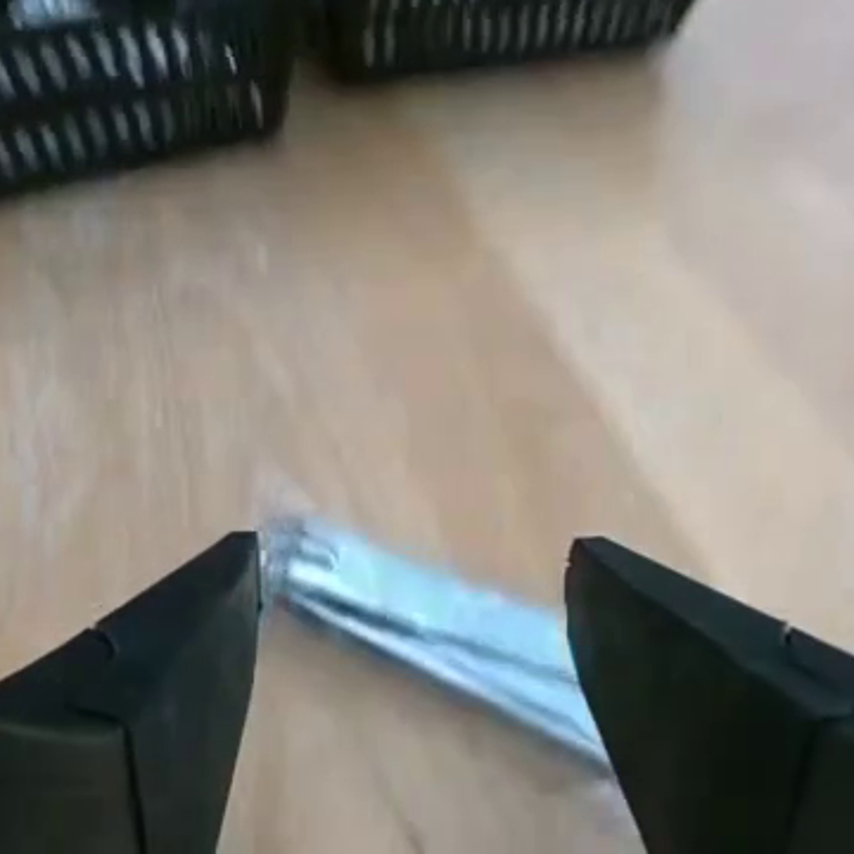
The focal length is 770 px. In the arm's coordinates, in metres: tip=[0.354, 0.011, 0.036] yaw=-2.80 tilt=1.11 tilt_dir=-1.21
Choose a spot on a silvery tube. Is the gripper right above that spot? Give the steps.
Silvery tube: at (440, 634)
Where the gripper would land: (401, 668)
Gap right in the picture ≈ 0.007 m
Gap up in the picture ≈ 0.006 m
Picture right, in the arm's axes = (cos(yaw), sin(yaw)) = (cos(-2.80), sin(-2.80)) = (-0.942, -0.335)
Picture up, in the arm's axes = (-sin(yaw), cos(yaw)) = (0.335, -0.942)
Move = gap right * picture right + gap up * picture up = 0.007 * (-0.942, -0.335) + 0.006 * (0.335, -0.942) = (-0.005, -0.008) m
Target = tip + move = (0.354, 0.011) + (-0.005, -0.008) = (0.349, 0.003) m
Distance to move = sqrt((-0.005)^2 + (-0.008)^2) = 0.009 m
Lined up (within 0.02 m)? 0.009 < 0.02, so yes
